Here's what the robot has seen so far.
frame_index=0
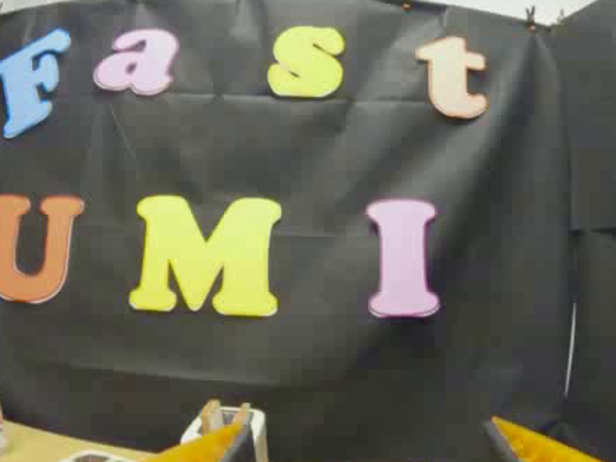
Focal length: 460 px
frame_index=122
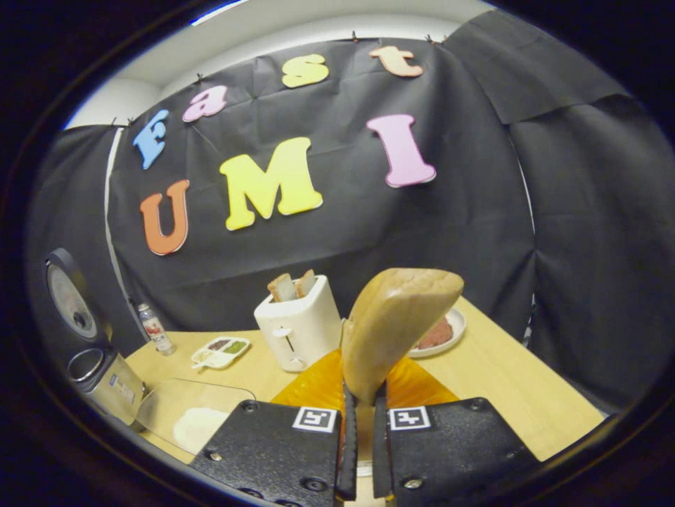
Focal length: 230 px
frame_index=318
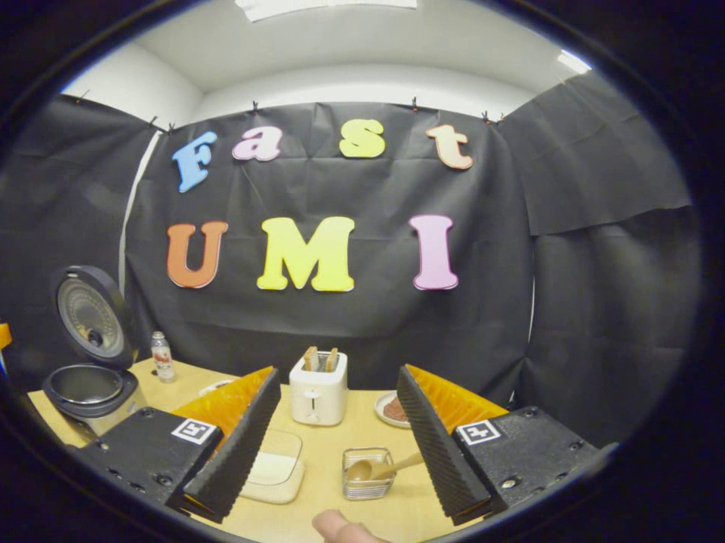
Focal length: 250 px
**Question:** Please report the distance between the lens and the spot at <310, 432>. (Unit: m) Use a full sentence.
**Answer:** The photo places the spot at <310, 432> at a depth of 0.457 m.

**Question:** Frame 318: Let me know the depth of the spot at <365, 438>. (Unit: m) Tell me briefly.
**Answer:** The spot at <365, 438> sits 0.449 m from the camera.

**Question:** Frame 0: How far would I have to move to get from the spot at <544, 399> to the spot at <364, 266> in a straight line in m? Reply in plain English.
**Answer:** Straight-line distance, the spot at <544, 399> to the spot at <364, 266>: 0.628 m.

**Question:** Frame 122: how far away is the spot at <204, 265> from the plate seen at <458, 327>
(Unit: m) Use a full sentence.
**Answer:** Taking depth into account, the plate seen at <458, 327> and the spot at <204, 265> are 0.836 m apart.

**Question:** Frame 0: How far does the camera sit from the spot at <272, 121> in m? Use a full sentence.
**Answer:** The estimated depth of the spot at <272, 121> from the camera is 1.129 m.

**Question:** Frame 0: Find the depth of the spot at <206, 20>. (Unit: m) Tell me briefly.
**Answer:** The scene depth at the spot at <206, 20> is 1.172 m.

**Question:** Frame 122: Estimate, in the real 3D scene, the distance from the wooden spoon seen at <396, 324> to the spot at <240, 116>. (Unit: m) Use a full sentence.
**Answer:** A string stretched from the wooden spoon seen at <396, 324> to the spot at <240, 116> would measure 1.003 m.

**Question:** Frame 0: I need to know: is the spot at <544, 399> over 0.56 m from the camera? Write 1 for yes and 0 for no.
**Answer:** 1

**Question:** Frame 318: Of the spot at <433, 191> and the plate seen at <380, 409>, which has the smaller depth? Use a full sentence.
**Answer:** From the camera's viewpoint, the closer of the spot at <433, 191> and the plate seen at <380, 409> is the plate seen at <380, 409>.

